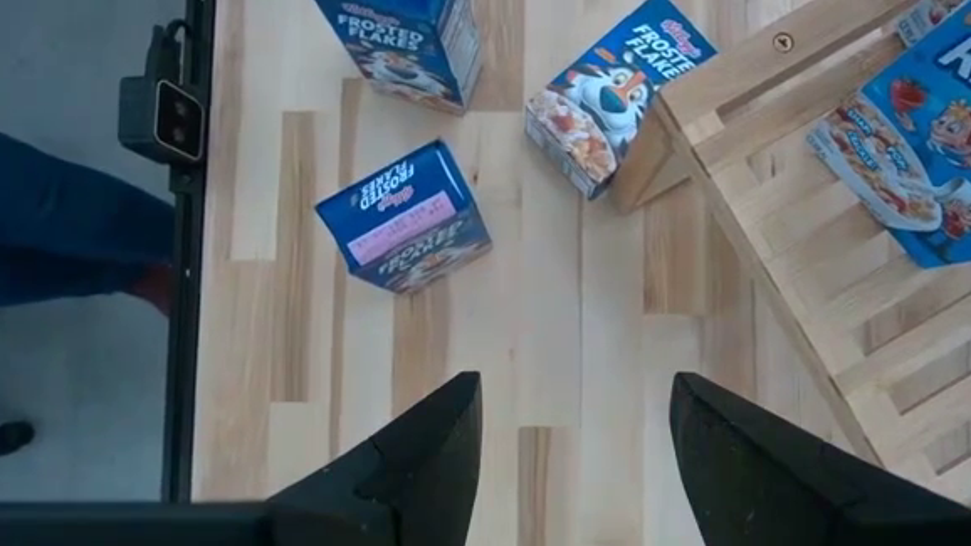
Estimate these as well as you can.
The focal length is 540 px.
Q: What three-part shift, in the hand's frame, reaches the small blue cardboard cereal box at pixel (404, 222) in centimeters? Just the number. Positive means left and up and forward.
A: [6.9, 0.1, 16.2]
